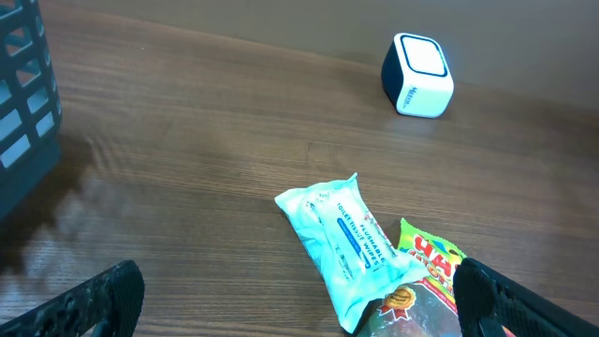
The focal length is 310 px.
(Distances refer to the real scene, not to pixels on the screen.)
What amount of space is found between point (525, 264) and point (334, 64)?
0.429 metres

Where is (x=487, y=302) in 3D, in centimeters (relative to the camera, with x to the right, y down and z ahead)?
(4.8, 3.4, 7.7)

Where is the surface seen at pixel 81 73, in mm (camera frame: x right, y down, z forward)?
(-284, -124, 390)

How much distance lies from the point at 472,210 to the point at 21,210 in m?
0.440

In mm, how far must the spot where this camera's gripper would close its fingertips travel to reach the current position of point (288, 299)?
154

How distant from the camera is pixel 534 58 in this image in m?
0.610

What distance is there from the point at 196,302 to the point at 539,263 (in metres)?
0.342

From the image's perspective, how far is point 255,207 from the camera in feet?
0.958

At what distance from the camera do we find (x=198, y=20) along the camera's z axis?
1.789 ft

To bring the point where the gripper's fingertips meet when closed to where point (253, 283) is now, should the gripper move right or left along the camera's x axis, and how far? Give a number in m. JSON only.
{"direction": "left", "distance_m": 0.036}

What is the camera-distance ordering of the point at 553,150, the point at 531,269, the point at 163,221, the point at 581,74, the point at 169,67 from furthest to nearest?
the point at 581,74, the point at 553,150, the point at 169,67, the point at 531,269, the point at 163,221

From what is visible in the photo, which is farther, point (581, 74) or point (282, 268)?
point (581, 74)

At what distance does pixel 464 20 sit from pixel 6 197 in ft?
2.249

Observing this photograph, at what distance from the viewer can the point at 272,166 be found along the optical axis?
33.9cm

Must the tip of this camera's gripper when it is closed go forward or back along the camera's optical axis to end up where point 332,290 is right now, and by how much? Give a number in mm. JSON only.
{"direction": "forward", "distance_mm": 131}

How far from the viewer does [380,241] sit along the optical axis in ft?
0.755

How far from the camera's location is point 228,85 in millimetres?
443

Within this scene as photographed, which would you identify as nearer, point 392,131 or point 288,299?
point 288,299

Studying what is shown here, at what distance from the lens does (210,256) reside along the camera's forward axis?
24.7 centimetres

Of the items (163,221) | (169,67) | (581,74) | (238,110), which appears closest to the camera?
(163,221)

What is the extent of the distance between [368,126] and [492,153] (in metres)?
0.201

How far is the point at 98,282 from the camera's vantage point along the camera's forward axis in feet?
0.247

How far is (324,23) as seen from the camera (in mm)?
556

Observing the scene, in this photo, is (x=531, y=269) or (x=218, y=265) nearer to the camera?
(x=218, y=265)

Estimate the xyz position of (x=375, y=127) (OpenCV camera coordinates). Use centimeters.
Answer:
(10.9, -6.0, 44.3)

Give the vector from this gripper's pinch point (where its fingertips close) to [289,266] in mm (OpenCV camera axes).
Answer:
(-8, 48, 160)

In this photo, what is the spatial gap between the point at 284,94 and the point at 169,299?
32.5 centimetres
